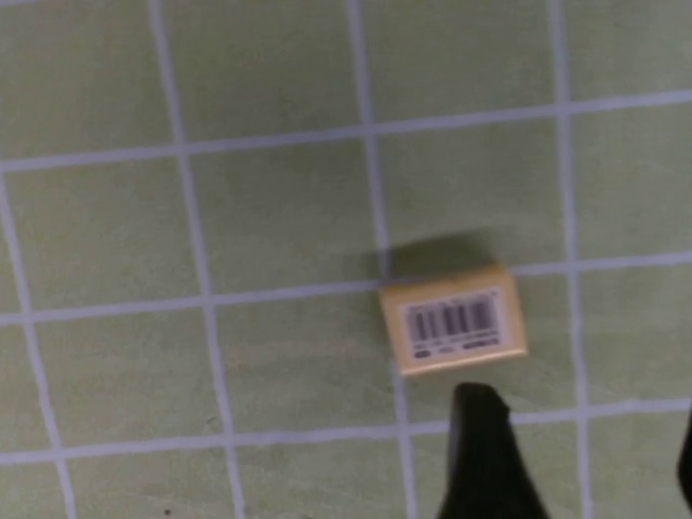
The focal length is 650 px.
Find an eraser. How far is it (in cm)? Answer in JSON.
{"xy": [460, 319], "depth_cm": 16.7}
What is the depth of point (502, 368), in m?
0.18
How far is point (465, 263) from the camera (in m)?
0.18
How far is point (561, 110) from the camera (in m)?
0.17
